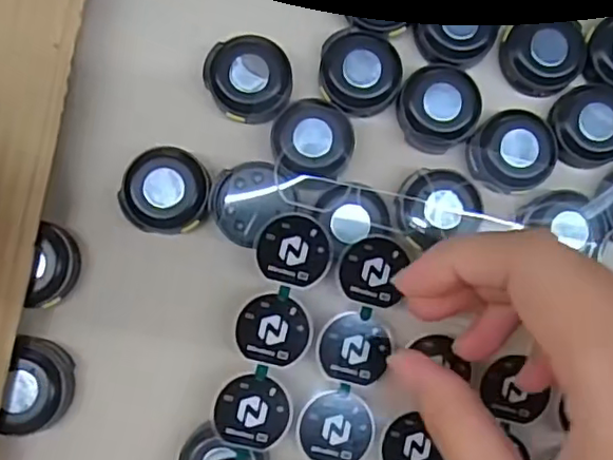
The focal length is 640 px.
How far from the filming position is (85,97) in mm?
230

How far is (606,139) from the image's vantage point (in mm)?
225

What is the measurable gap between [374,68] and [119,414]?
0.15m

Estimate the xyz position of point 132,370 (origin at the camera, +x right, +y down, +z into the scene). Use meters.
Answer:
(-0.062, 0.050, 0.233)

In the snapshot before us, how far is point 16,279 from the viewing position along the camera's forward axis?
21.3 cm

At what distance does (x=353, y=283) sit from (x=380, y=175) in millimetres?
42

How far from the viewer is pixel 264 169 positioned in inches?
8.81

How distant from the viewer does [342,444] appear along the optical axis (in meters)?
0.22

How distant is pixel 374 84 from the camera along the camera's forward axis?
0.23 m

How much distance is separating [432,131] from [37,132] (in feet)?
0.44

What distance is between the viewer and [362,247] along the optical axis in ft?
0.72

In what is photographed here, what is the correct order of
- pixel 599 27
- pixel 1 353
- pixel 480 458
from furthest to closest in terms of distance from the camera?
pixel 599 27
pixel 1 353
pixel 480 458

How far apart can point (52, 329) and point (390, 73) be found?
148mm

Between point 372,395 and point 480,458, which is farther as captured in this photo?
point 372,395

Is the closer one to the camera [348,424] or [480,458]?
[480,458]

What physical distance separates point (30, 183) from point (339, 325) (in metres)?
0.11

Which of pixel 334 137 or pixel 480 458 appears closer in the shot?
pixel 480 458

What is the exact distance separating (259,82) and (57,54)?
6.8cm

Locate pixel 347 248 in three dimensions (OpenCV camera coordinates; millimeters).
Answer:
(14, 6, 219)

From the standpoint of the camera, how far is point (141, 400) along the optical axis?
0.23 meters

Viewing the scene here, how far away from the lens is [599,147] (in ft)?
0.74

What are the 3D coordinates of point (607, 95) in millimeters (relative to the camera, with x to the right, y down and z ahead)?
(109, -49, 229)

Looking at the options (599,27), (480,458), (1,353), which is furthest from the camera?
(599,27)
